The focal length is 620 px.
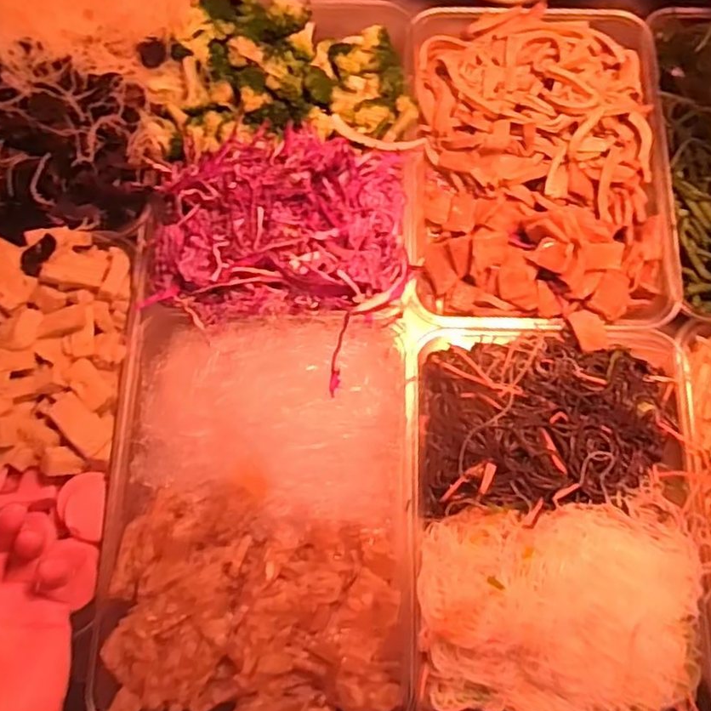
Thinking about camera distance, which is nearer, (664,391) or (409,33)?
(664,391)

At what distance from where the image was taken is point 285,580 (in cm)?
53.4

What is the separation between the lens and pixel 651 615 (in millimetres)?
498

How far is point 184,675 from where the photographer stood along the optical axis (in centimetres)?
51.7

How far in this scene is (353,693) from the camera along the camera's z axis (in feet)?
1.664

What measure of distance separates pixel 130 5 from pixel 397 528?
1.827ft

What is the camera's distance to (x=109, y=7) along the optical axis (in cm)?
60.5

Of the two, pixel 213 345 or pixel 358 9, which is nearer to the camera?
pixel 213 345

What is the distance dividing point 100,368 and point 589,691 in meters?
0.490

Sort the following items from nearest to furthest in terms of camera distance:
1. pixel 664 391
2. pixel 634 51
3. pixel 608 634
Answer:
pixel 608 634 → pixel 664 391 → pixel 634 51

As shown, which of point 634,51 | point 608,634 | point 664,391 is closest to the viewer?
point 608,634

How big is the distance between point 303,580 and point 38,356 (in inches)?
11.61

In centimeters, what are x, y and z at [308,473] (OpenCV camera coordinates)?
(-4.1, 10.2, 54.6)

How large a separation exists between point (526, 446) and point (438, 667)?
0.200 metres

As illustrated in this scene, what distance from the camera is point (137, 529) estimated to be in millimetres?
548

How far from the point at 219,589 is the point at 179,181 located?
37.2 cm

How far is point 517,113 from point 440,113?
8.0cm

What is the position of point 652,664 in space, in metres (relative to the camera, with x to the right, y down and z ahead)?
(0.241, 0.250, 0.499)

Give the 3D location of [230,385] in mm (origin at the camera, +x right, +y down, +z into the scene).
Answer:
(-108, 26, 549)

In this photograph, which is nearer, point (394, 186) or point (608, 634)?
point (608, 634)

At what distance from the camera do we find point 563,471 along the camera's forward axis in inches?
21.33

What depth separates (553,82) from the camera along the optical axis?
0.610 metres

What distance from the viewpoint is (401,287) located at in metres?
0.579
